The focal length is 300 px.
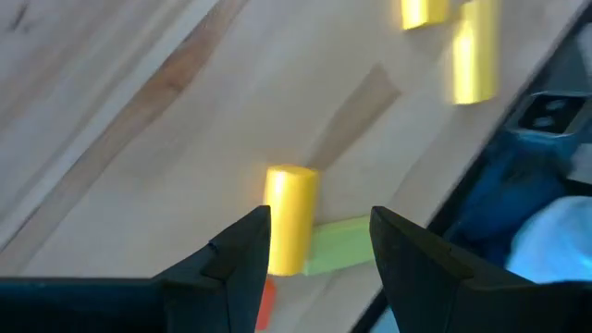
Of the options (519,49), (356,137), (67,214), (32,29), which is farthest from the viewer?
(519,49)

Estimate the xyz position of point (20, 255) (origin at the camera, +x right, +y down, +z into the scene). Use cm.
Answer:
(-14.0, 4.4, 15.0)

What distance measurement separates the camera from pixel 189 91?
0.16 meters

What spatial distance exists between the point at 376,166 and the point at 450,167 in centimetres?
8.1

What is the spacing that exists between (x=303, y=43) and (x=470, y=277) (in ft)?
0.52

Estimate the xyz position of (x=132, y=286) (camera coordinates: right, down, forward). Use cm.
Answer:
(-2.0, 1.4, 3.5)

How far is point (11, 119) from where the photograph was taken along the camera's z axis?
137 millimetres

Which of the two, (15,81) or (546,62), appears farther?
(546,62)

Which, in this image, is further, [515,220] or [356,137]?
[515,220]

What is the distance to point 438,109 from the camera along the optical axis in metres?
0.24

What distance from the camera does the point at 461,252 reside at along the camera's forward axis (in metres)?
0.07

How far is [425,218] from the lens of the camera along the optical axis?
263 mm

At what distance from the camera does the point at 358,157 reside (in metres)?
0.22

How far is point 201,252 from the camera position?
70 millimetres

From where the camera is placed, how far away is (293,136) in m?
0.19

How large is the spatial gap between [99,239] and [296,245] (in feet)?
0.36

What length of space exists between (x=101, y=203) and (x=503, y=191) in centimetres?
31.9
